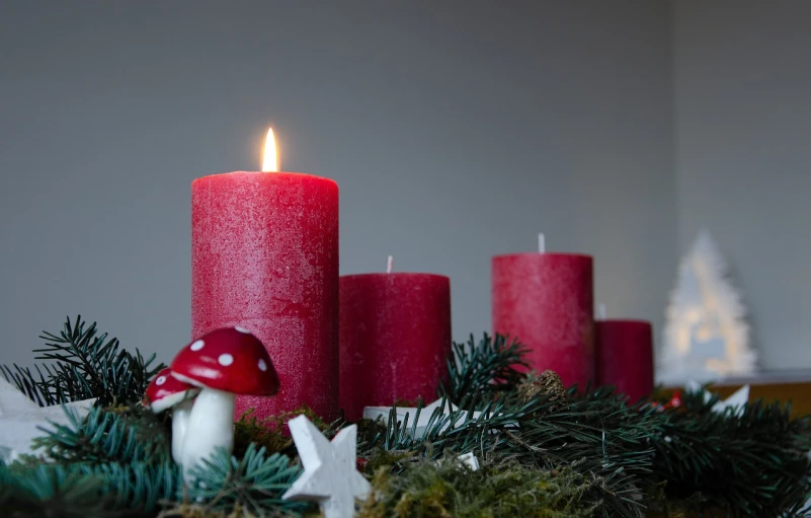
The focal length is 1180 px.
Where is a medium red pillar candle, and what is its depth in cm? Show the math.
Position in the image: (272, 276)
Edges: (268, 132), (315, 412)
Size in the image = √((315 - 268)² + (412 - 132)²) = 284 px
True size ≈ 13.8 cm
Distance from the camera = focal length · true size / size in the image = 1180 · 13.8 / 284 = 57.3 cm
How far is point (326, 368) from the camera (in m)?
0.592
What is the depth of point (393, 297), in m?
0.698
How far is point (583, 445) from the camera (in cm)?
58.0
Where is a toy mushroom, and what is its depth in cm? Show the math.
Position in the image: (220, 386)
Edges: (187, 479), (240, 327)
Size in the image = √((240 - 187)² + (479 - 327)²) = 161 px
True size ≈ 6.2 cm
Distance from the camera = focal length · true size / size in the image = 1180 · 6.2 / 161 = 45.4 cm
